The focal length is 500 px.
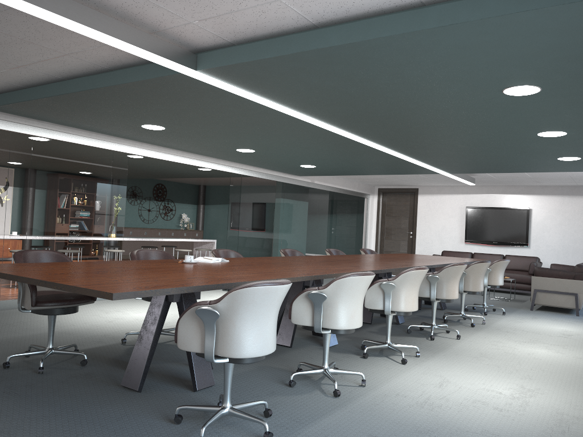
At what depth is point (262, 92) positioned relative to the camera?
3.83 meters

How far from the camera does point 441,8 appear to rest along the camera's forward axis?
2.46m

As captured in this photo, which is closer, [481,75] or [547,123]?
[481,75]

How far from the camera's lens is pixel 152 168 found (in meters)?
9.80

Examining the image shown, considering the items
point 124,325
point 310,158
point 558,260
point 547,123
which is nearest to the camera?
point 547,123

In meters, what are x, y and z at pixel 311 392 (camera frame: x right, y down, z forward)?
(0.13, 1.08, 3.14)

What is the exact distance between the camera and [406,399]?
3109 mm

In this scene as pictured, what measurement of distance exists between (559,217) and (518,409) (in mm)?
8452

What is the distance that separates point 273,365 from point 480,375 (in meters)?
1.53

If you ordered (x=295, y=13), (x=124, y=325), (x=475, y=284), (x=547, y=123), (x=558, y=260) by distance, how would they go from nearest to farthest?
(x=295, y=13) < (x=547, y=123) < (x=124, y=325) < (x=475, y=284) < (x=558, y=260)

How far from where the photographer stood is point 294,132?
5.34 meters

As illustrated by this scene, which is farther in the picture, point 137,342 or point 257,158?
point 257,158

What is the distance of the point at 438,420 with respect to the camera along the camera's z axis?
2.78 metres

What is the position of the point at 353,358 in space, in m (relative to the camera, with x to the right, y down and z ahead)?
(0.50, 1.12, 4.05)

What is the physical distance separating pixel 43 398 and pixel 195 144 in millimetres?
4241

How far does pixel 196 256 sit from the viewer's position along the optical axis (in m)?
10.1

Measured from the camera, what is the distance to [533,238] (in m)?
10.6

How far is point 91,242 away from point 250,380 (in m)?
3.65

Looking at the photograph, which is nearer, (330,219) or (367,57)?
(367,57)

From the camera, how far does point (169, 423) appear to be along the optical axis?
2541mm

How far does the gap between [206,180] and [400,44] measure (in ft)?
37.7

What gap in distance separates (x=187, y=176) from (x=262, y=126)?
20.1 feet

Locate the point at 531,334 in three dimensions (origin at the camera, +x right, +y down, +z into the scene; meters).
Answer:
(2.61, 1.27, 5.50)
